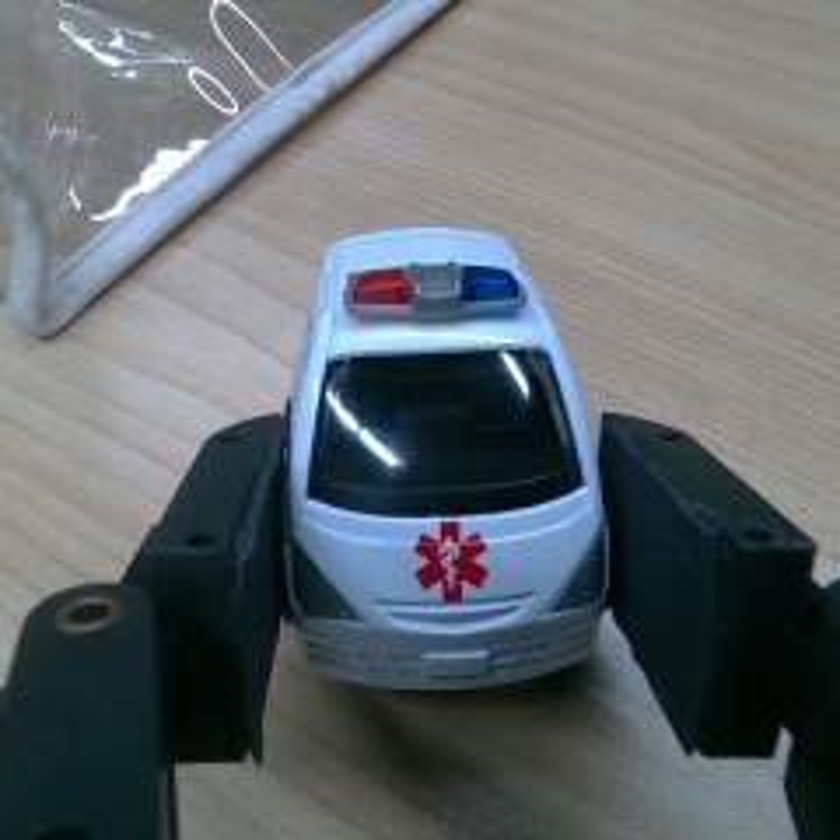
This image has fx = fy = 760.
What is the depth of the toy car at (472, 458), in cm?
8.6
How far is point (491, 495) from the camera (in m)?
0.082
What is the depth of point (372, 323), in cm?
9.3
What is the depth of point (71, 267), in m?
0.161
